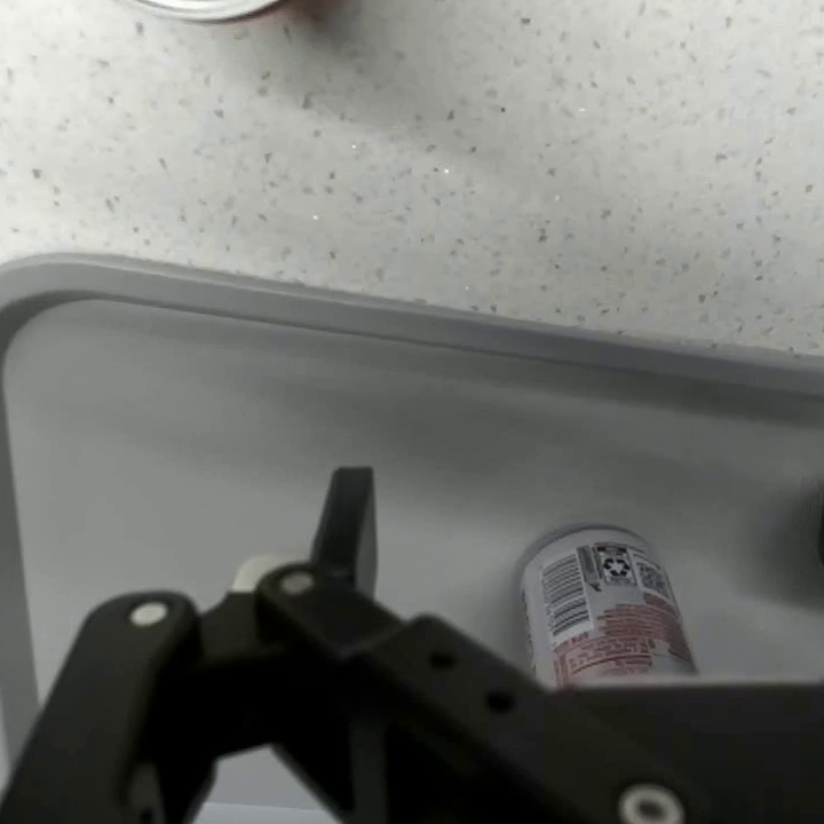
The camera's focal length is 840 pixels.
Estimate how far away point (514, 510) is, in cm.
31.5
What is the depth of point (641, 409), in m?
0.293
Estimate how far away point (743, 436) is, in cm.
30.0
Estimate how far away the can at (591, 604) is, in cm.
29.5
